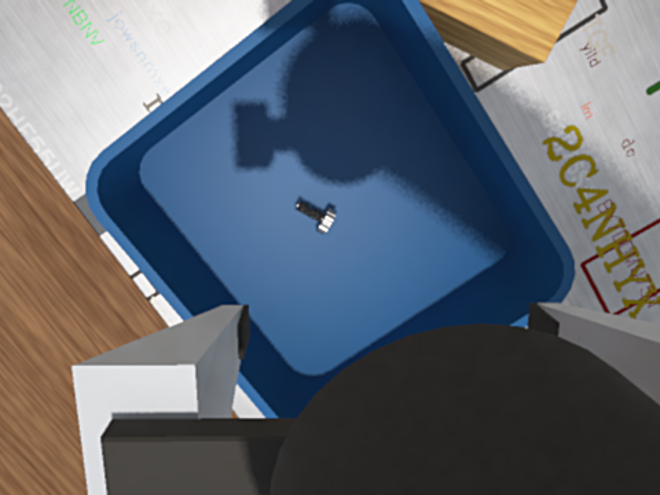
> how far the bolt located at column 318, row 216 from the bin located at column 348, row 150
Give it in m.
0.050 meters
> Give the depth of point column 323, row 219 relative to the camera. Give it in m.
0.350 meters
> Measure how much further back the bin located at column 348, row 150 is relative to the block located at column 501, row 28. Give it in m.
0.072 meters
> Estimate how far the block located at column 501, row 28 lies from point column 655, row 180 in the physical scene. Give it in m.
0.179 meters
